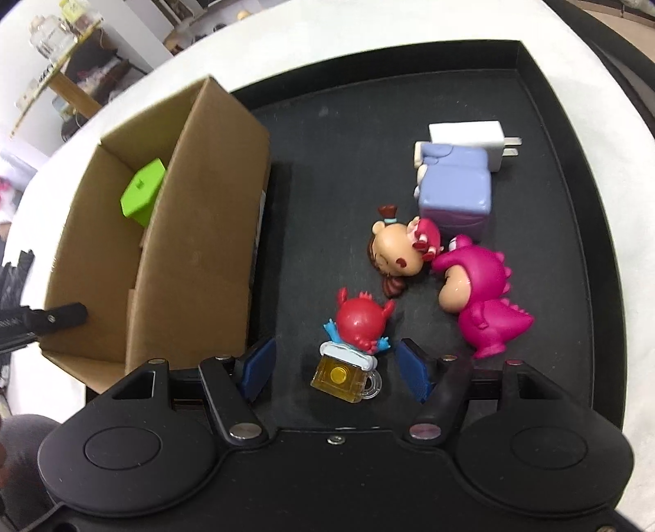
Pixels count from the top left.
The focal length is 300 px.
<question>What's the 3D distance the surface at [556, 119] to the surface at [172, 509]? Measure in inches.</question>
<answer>Approx. 10.3 inches.</answer>
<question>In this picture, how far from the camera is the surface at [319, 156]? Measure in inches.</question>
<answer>Approx. 8.9 inches.</answer>
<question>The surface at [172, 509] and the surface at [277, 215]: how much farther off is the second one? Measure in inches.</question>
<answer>Approx. 7.4 inches.</answer>
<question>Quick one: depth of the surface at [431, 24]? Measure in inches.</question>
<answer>Approx. 9.9 inches.</answer>
